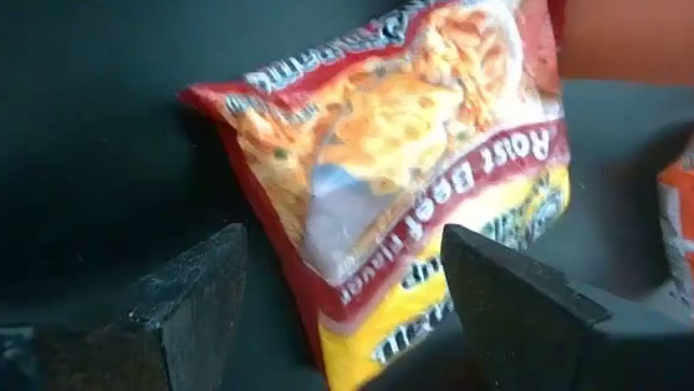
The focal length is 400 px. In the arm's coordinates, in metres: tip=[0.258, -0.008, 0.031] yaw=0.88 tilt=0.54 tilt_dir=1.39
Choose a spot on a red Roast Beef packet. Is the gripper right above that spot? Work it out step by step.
Red Roast Beef packet: pixel (407, 179)
Going straight down, the gripper lands at: (346, 240)
Offset right in the picture: about 0.014 m
Offset up in the picture: about 0.017 m
Picture right, in the arm's axes = (cos(yaw), sin(yaw)) = (cos(0.88), sin(0.88)) = (0.637, 0.771)
Picture up, in the arm's axes = (-sin(yaw), cos(yaw)) = (-0.771, 0.637)
Move = offset right * picture right + offset up * picture up = 0.014 * (0.637, 0.771) + 0.017 * (-0.771, 0.637) = (-0.004, 0.022) m
Goal = tip + move = (0.258, -0.008) + (-0.004, 0.022) = (0.254, 0.014) m
Length of the move = sqrt((-0.004)^2 + 0.022^2) = 0.022 m
Lined up (within 0.02 m)? 0.022 >= 0.02, so no
